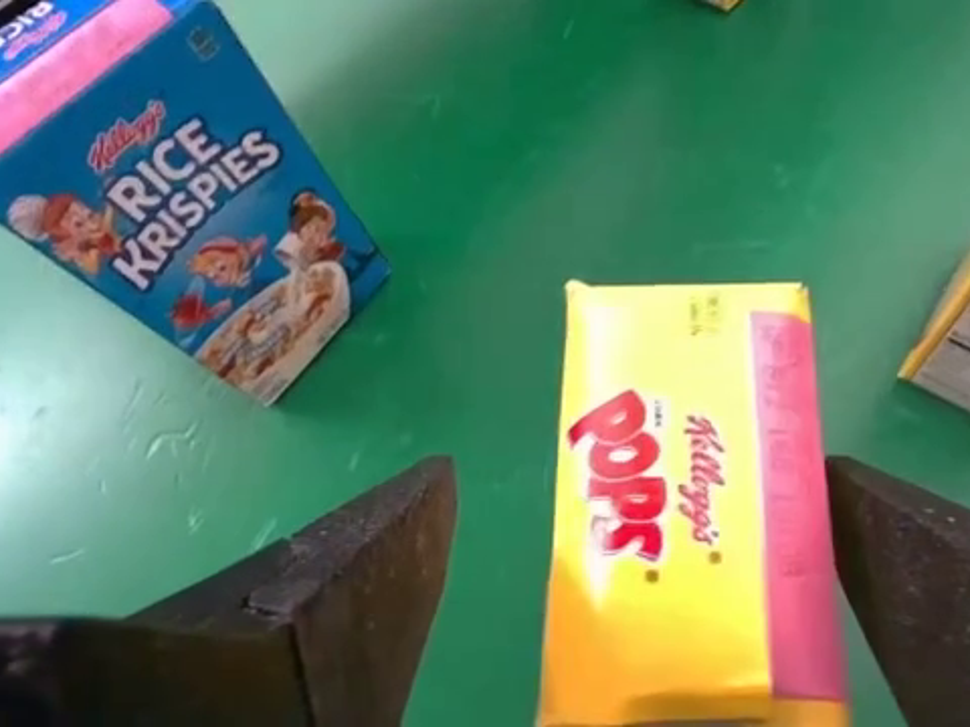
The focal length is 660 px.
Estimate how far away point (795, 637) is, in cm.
8.2
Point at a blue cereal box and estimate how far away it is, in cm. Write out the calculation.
Location: (114, 138)
Endpoints: (82, 279), (243, 49)
Apparent span = sqrt((243 - 82)^2 + (279 - 49)^2) = 281 px
Real span: about 7.3 cm
Distance = focal length * real span / apparent span = 660 * 7.3 / 281 = 17.1 cm
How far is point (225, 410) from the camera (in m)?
0.245
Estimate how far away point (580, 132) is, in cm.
28.9
